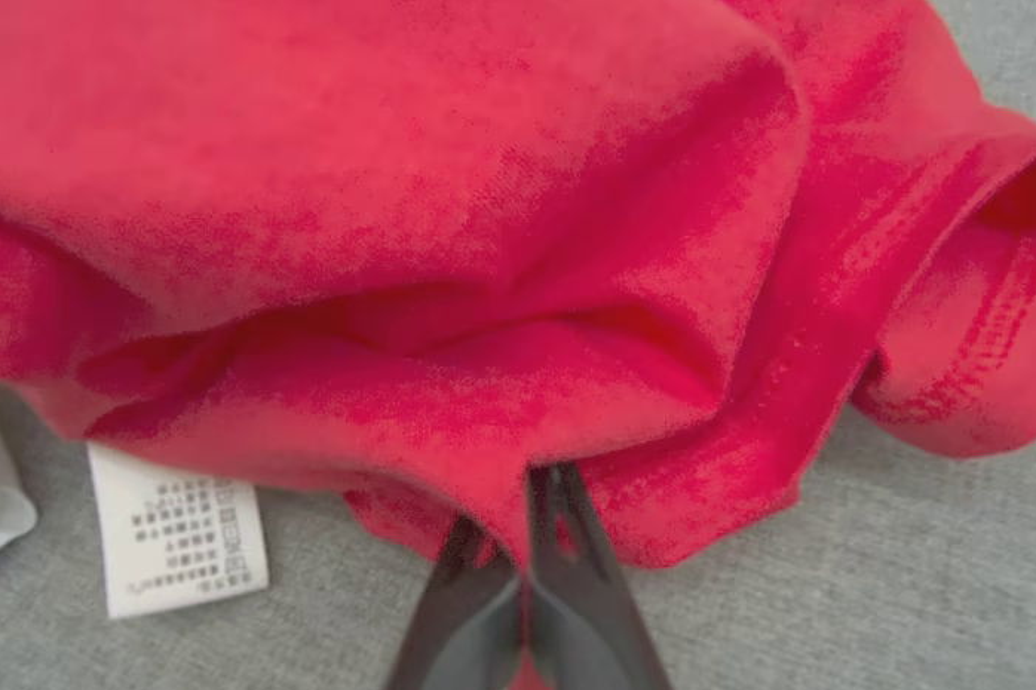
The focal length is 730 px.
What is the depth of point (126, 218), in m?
0.076
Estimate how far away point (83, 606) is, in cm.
13.7
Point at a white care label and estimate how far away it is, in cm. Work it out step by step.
Location: (177, 546)
Edge pixels: (100, 533), (258, 513)
Span in pixels = √((258 - 100)² + (533 - 513)²) = 159 px
Physical span ≈ 2.6 cm
Distance = focal length · physical span / span in pixels = 730 · 2.6 / 159 = 11.9 cm
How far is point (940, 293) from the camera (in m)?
0.107
